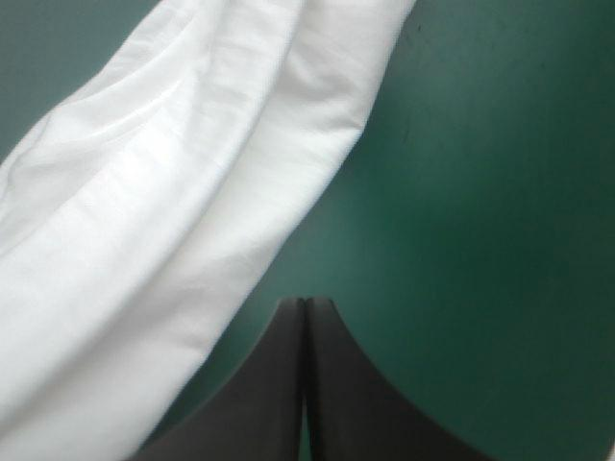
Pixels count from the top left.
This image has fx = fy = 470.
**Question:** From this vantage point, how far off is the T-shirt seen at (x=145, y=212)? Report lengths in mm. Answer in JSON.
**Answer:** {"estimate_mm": 251}

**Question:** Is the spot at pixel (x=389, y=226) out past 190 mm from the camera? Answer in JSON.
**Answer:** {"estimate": true}

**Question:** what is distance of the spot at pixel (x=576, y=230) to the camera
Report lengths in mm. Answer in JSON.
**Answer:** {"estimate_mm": 326}

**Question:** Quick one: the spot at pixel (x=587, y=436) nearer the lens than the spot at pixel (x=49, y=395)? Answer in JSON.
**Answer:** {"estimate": false}

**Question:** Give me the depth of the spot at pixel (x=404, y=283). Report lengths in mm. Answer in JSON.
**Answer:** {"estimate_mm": 286}

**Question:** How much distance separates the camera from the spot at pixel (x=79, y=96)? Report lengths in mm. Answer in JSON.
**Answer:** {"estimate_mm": 258}

